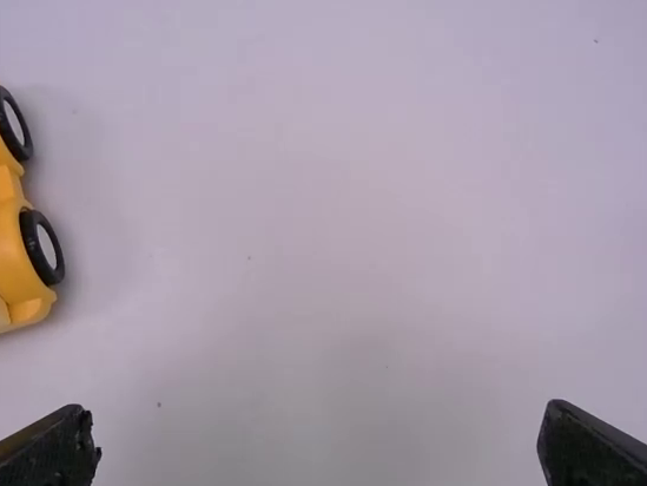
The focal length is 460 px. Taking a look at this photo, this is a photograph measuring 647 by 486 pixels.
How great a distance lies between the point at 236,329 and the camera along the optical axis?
0.566ft

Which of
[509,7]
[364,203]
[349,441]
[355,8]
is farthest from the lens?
[509,7]

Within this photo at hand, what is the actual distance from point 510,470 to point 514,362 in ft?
0.138

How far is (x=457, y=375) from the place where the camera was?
18.6cm

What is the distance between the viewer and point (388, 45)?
22.0 centimetres

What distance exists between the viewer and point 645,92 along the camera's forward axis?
24.7 centimetres

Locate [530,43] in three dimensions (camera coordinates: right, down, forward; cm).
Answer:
(10.5, -10.1, 23.9)

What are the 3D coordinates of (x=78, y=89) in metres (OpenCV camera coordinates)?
(-0.098, -0.061, 0.184)

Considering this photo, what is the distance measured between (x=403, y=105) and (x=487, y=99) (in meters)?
0.044

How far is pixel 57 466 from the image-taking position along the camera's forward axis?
80mm

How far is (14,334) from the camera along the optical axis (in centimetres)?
15.7

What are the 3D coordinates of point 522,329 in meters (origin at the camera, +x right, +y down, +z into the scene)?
(0.085, 0.037, 0.197)

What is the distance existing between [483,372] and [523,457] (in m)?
0.037

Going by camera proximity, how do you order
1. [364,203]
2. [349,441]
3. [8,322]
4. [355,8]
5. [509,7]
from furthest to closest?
[509,7]
[355,8]
[364,203]
[349,441]
[8,322]

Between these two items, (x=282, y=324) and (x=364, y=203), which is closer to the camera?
(x=282, y=324)

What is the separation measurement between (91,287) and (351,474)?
0.387ft

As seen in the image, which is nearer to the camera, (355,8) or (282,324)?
(282,324)

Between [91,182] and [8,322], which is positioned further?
[91,182]

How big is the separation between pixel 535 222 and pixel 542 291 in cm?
3.2

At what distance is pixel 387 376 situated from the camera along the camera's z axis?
180 mm

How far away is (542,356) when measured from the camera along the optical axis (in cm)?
19.6

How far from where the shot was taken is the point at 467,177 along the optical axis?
211 mm

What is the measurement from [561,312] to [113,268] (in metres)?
0.187
